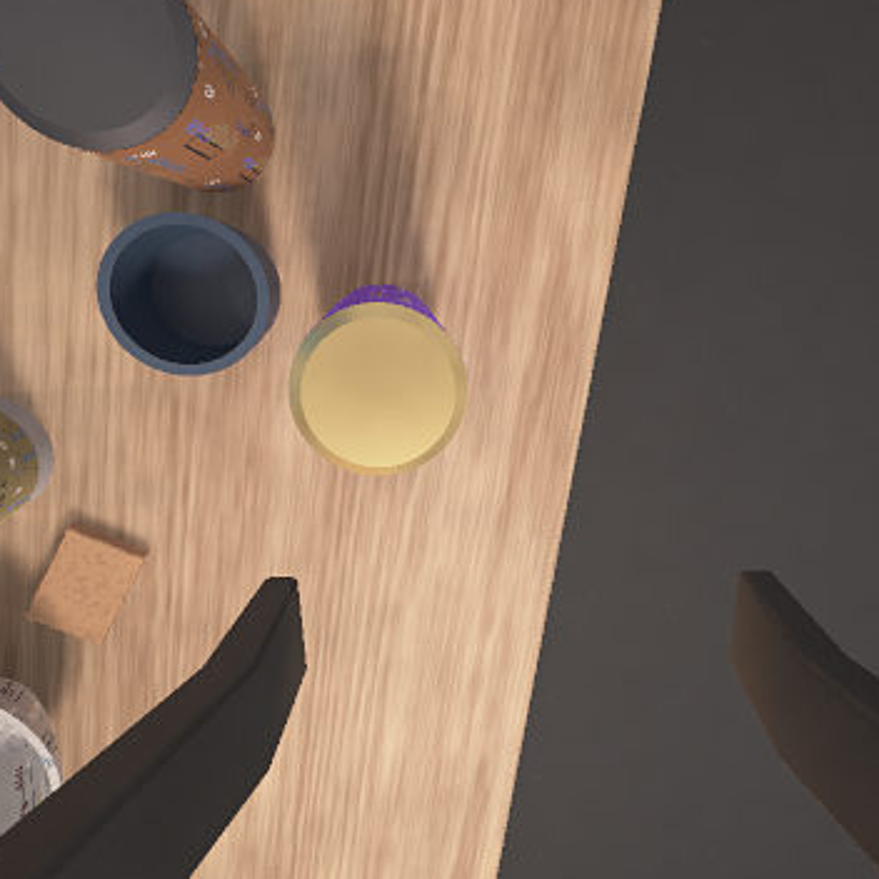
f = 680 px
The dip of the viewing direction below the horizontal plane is 74 deg.
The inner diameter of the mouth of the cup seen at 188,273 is 5.5 cm.
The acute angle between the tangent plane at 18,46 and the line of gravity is 90 deg.
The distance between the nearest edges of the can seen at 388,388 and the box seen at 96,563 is 12.7 cm.
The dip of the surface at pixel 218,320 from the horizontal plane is 0 deg.
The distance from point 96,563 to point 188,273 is 14.4 cm.
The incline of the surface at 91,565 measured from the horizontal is 0 deg.
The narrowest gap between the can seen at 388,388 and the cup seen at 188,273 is 2.1 cm.
